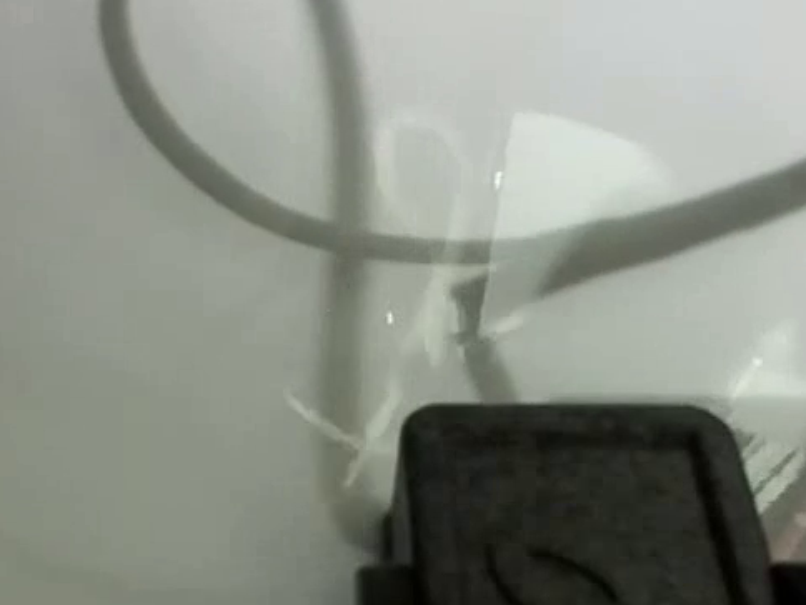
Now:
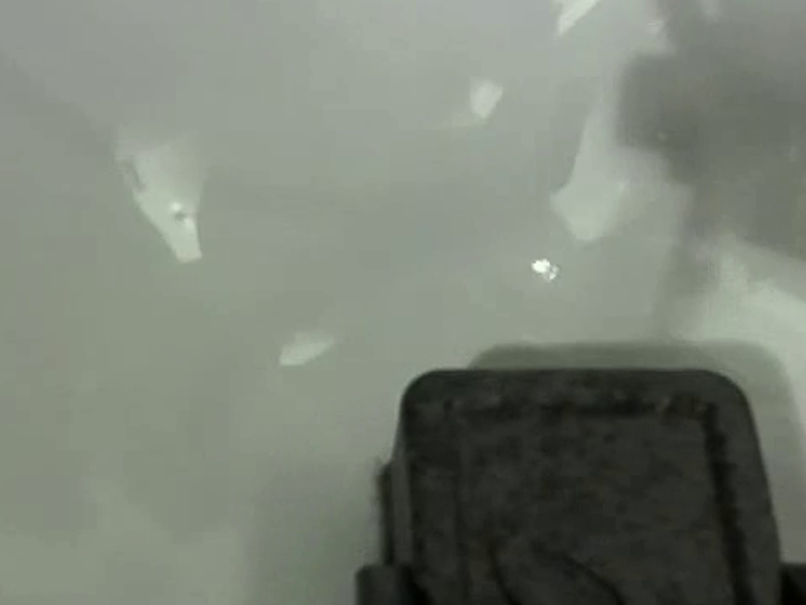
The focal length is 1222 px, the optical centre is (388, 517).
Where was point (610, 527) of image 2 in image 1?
moved
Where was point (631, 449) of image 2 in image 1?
moved
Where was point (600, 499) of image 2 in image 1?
moved
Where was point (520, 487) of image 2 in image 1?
moved
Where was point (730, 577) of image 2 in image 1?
moved
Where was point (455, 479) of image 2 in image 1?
moved
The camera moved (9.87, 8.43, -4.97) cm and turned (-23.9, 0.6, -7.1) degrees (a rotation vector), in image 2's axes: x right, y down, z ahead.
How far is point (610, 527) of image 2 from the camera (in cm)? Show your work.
Same point in image 1: it moved, so can't triangulate
Depth ≈ 16.1 cm
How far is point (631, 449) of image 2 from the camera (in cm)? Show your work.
Same point in image 1: it moved, so can't triangulate
Depth ≈ 16.7 cm
